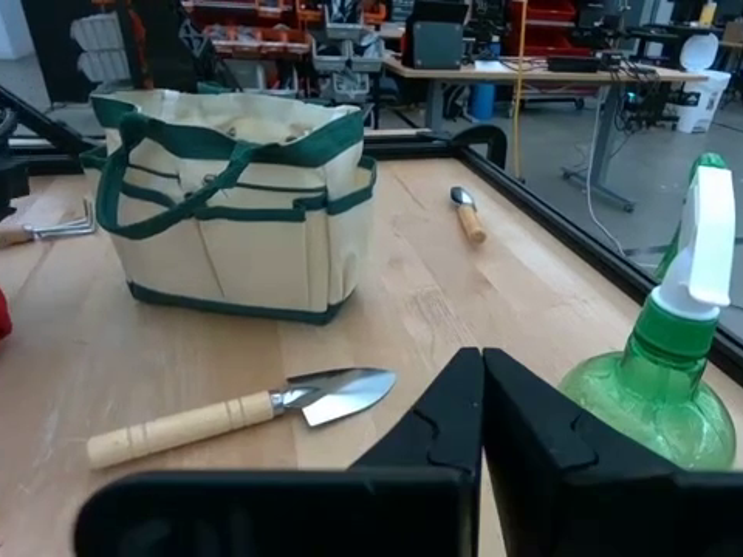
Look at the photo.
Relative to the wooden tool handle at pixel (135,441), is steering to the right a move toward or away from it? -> away from
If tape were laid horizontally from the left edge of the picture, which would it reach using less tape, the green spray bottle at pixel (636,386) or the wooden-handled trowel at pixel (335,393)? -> the wooden-handled trowel
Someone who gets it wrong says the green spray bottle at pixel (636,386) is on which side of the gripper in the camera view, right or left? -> left
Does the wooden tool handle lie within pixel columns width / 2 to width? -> no
